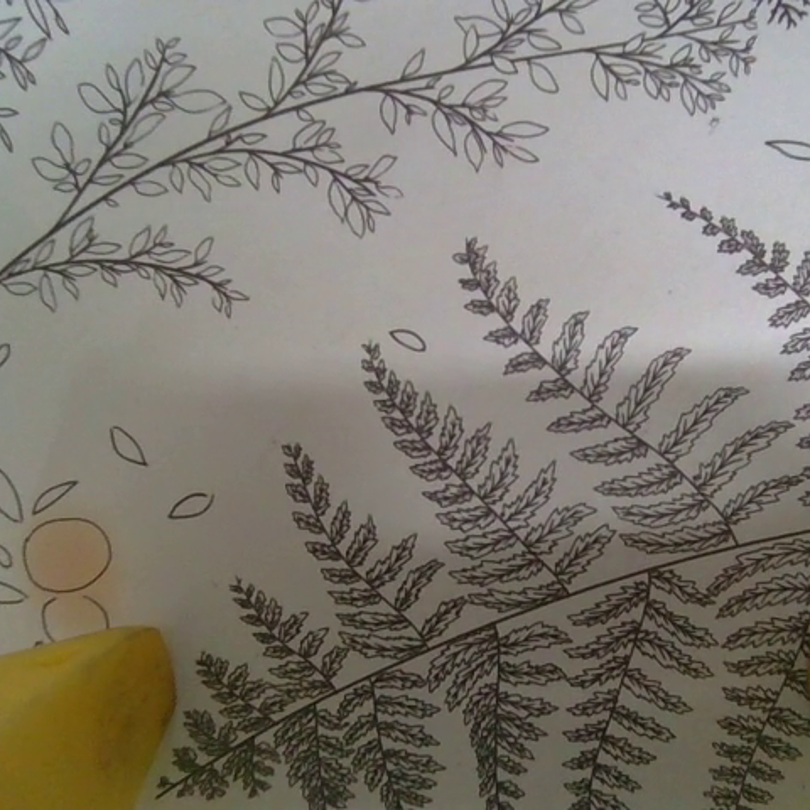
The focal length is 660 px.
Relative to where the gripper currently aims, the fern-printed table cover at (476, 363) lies 0.2 cm to the left and 3.7 cm up.
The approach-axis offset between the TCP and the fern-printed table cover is 1.6 cm.
